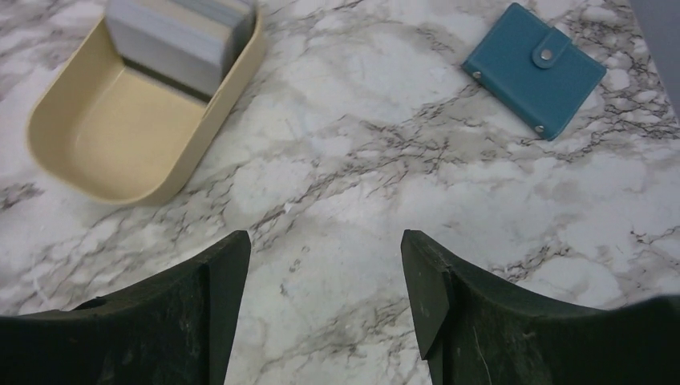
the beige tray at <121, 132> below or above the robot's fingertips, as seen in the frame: above
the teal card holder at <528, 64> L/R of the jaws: right
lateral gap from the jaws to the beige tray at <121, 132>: left 6.5 inches
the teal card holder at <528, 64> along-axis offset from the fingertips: 7.7 inches
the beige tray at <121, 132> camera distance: 10.7 inches
